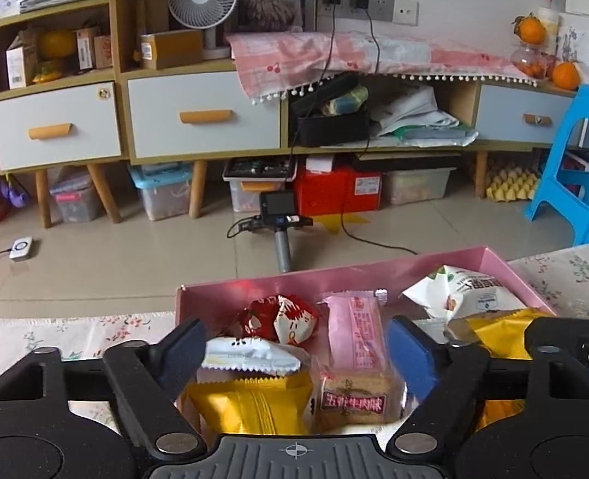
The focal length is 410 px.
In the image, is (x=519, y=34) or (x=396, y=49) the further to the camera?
(x=519, y=34)

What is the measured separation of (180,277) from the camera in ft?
2.929

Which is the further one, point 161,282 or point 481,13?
point 481,13

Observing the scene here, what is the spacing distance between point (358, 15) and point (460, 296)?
1082mm

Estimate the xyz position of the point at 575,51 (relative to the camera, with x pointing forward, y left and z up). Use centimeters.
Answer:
(105.6, -97.5, 64.3)

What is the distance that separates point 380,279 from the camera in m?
0.308

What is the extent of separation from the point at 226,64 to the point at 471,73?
64.4 centimetres

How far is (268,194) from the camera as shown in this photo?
0.894m

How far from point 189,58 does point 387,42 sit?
0.507 metres

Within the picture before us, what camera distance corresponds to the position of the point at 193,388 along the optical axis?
0.215 metres

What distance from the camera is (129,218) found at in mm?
1077

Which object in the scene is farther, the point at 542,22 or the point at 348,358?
the point at 542,22

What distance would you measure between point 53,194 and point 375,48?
0.949 meters

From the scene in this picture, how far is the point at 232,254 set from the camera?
37.86 inches

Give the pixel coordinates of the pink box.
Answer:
(351, 272)

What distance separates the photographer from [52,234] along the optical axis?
0.993 metres

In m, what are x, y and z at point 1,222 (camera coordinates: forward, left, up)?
(1.030, 0.912, 0.045)

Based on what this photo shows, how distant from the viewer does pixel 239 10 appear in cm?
101.7
